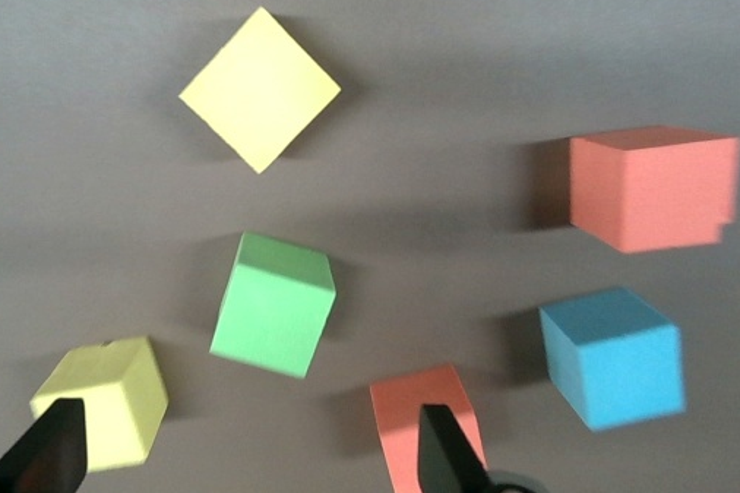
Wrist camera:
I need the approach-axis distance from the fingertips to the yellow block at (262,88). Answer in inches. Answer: Something like 5.7 inches.
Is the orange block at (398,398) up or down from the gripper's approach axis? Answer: To aim directly at the orange block at (398,398), the end effector must shift, in its own frame, down.
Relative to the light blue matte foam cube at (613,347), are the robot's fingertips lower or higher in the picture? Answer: The robot's fingertips are lower in the picture.
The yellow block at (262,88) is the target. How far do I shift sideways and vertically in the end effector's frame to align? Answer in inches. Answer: Move 0.1 inches to the left and 4.7 inches up.
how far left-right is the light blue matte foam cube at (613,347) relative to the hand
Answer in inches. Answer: From here, 8.2 inches to the right.
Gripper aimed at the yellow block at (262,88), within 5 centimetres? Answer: No.
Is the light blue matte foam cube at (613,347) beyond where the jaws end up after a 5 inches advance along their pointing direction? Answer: Yes.
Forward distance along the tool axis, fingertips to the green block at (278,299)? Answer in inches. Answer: 6.7 inches forward.
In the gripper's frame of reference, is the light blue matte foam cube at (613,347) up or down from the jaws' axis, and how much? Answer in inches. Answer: It's 1.2 inches down in the gripper's frame.
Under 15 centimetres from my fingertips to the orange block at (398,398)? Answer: No.
